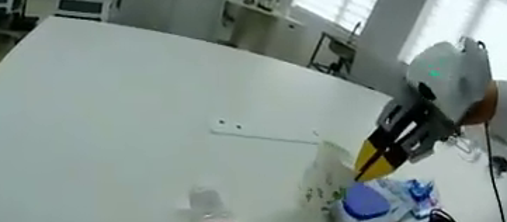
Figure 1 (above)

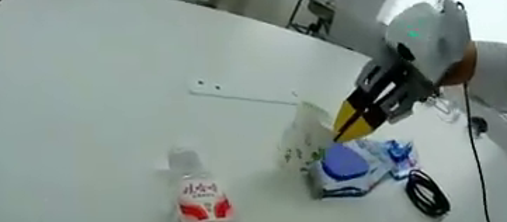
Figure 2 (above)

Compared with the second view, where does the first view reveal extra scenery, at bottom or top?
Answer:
top
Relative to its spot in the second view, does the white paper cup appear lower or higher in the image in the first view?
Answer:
lower
